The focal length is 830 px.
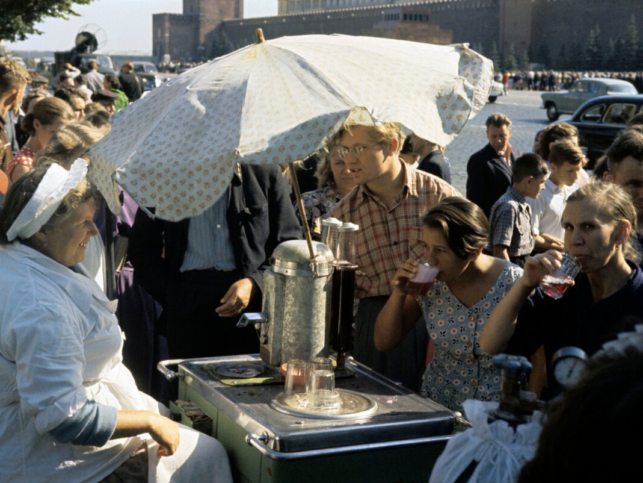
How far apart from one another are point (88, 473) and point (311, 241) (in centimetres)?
94

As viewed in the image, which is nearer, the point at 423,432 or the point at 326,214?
the point at 423,432

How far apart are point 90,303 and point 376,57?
116cm

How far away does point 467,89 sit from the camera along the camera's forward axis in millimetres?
2644

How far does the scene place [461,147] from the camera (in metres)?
17.7

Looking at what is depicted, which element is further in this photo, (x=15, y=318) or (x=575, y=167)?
(x=575, y=167)

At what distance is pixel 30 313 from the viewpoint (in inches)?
88.3

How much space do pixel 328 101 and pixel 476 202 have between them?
14.3 feet

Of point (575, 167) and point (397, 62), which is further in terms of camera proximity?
point (575, 167)

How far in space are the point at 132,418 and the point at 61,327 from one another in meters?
0.33

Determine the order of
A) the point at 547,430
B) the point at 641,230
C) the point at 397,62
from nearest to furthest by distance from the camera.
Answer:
the point at 547,430 < the point at 397,62 < the point at 641,230

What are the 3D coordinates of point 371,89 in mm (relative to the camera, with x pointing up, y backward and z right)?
(446, -2450, 147)

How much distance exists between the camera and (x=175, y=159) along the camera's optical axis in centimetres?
233

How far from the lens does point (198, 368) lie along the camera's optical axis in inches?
109

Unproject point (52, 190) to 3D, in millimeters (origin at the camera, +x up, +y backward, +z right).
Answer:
(144, -2359, -763)

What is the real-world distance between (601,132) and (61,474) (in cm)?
1329

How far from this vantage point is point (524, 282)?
8.05ft

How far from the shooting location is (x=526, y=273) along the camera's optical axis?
2434 mm

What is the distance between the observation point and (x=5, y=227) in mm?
2392

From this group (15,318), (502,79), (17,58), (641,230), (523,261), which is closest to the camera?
(15,318)

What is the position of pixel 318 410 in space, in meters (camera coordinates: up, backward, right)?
(-0.46, -2.29, -0.01)

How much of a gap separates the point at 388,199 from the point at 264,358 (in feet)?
3.59

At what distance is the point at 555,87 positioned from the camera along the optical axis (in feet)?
162
